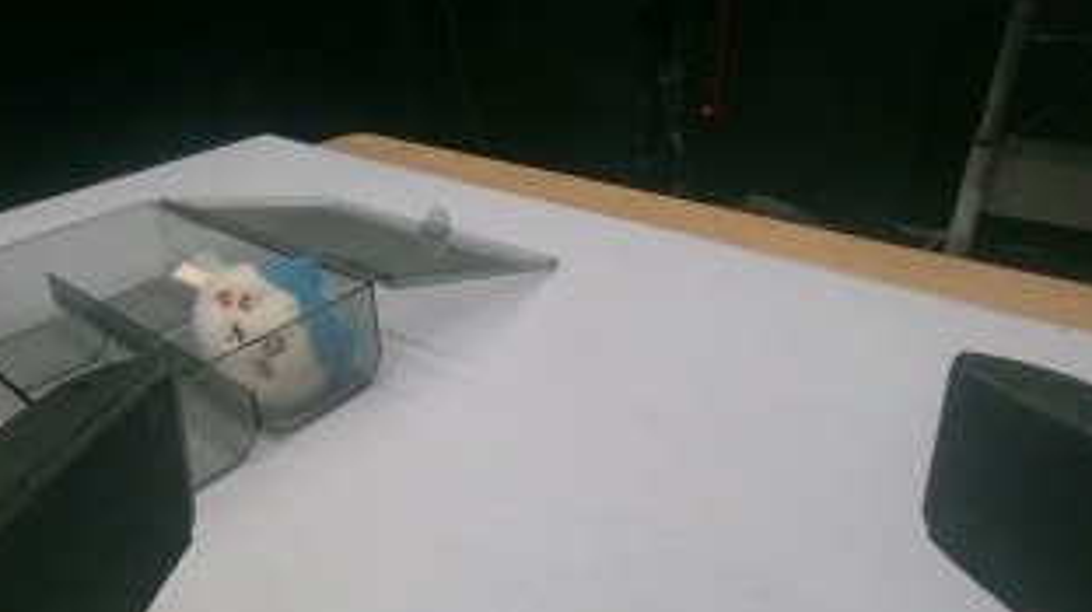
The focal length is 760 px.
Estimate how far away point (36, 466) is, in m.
0.06
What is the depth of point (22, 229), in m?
0.51
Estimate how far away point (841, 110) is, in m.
1.76
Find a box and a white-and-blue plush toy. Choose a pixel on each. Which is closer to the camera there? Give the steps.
Box: at (75, 299), depth ~ 36.1 cm
White-and-blue plush toy: at (278, 344), depth ~ 27.2 cm
Comparison: 27.2 < 36.1
Closer to the camera: white-and-blue plush toy
